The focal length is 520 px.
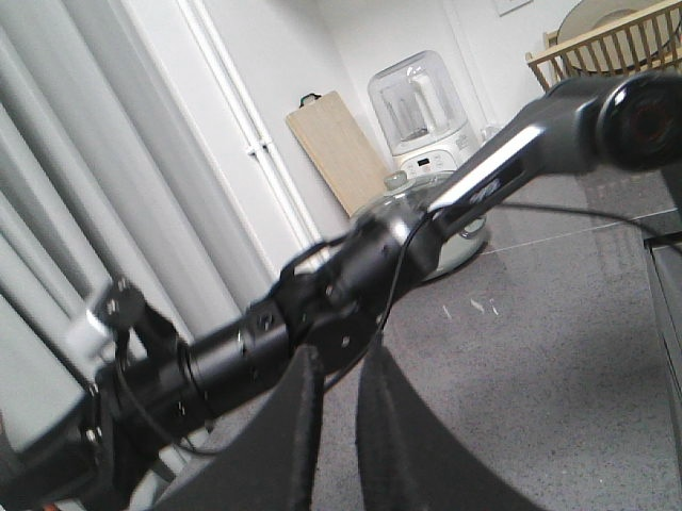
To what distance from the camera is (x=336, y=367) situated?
0.373 metres

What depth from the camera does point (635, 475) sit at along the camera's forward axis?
445mm

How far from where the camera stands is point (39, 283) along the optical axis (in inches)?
26.43

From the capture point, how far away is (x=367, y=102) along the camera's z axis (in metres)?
1.543

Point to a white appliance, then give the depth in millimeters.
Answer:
(426,116), 1277 millimeters

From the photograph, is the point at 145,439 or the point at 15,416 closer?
the point at 145,439

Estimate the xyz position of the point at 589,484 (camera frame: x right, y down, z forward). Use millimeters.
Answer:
(215, 219, 456)

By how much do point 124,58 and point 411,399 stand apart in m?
0.920

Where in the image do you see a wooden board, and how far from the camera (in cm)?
(336,145), 130.1 cm

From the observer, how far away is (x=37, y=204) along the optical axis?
2.272 ft

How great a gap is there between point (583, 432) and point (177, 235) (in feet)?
2.120

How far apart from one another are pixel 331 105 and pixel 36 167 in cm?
80.5

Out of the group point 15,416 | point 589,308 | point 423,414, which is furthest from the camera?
point 589,308

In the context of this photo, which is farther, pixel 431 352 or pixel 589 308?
pixel 431 352

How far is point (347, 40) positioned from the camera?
149.3cm

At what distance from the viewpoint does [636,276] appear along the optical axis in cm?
70.3

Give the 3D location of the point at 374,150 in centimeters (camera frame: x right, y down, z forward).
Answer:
(9.3, -23.3, 149.0)

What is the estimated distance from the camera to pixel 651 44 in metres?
1.007

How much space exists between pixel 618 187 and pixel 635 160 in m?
0.742
